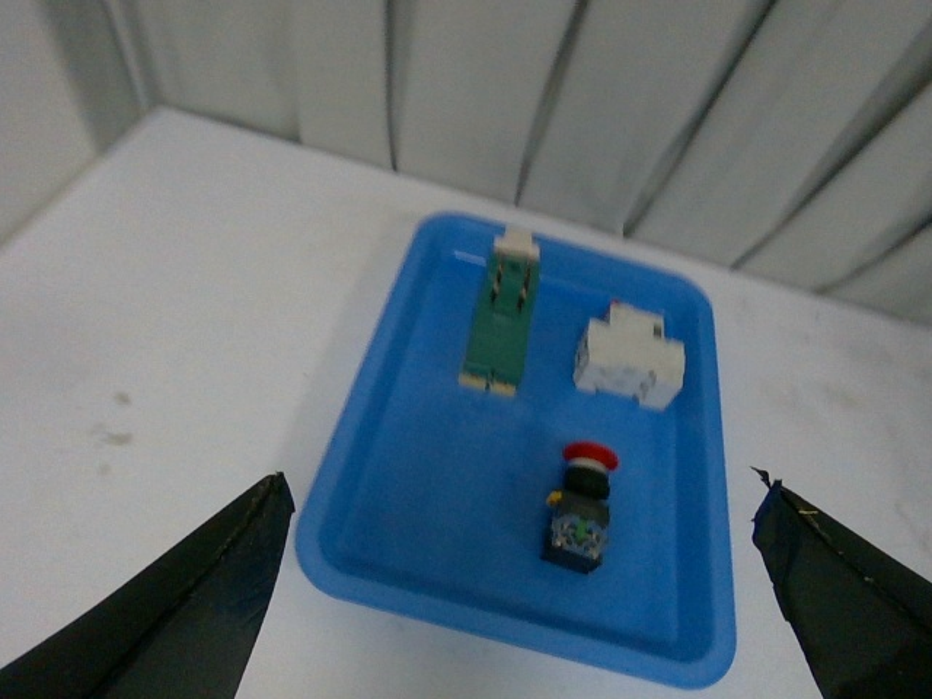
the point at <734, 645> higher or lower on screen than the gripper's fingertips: lower
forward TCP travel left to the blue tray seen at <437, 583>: 15.6 cm
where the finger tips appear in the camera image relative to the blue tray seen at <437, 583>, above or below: above
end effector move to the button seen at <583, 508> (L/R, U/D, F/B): right by 6.4 cm / down by 18.8 cm / forward by 18.4 cm
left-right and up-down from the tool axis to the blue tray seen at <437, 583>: left by 2.5 cm / down by 22.1 cm
